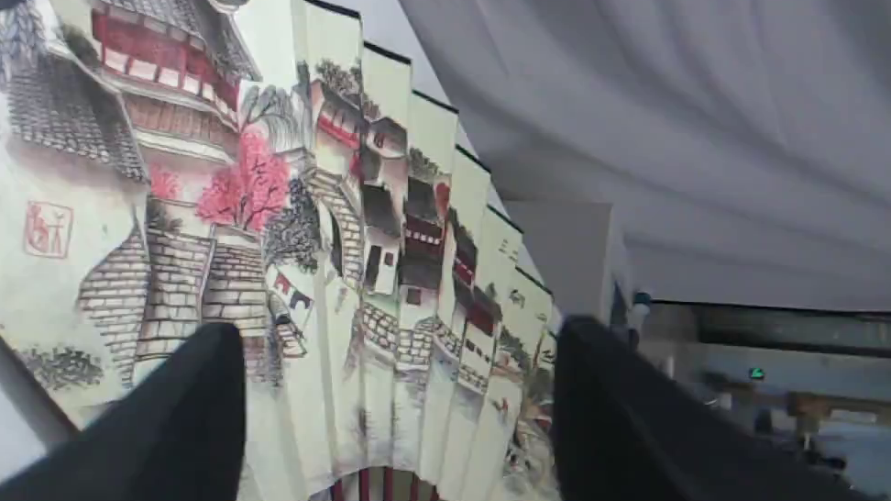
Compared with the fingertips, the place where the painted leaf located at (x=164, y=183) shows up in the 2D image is higher.
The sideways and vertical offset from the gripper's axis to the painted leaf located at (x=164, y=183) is 72 millimetres to the left and 21 millimetres down.
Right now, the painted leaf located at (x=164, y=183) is 160 millimetres from the gripper tips.
